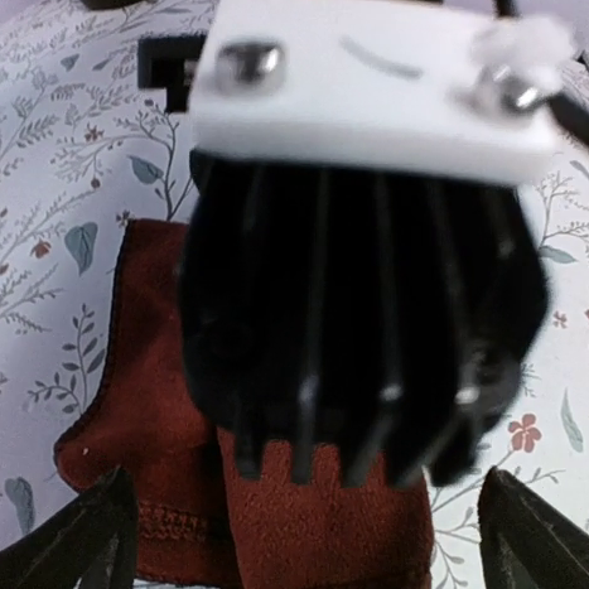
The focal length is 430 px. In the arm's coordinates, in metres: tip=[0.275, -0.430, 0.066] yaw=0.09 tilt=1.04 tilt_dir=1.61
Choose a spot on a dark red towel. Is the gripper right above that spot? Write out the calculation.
Dark red towel: at (216, 529)
Spot straight below the gripper: (303, 502)
Offset right in the picture ~ -0.028 m
Offset up in the picture ~ -0.008 m
Picture right, in the arm's axes = (cos(yaw), sin(yaw)) = (cos(0.09), sin(0.09)) = (0.996, 0.090)
Picture up, in the arm's axes = (-sin(yaw), cos(yaw)) = (-0.090, 0.996)
Move = offset right * picture right + offset up * picture up = -0.028 * (0.996, 0.090) + (-0.008) * (-0.090, 0.996) = (-0.027, -0.010) m
Target = tip + move = (0.275, -0.430) + (-0.027, -0.010) = (0.248, -0.440) m
Length of the move = sqrt((-0.027)**2 + (-0.010)**2) = 0.029 m
Lined up (within 0.02 m)? 0.029 >= 0.02, so no
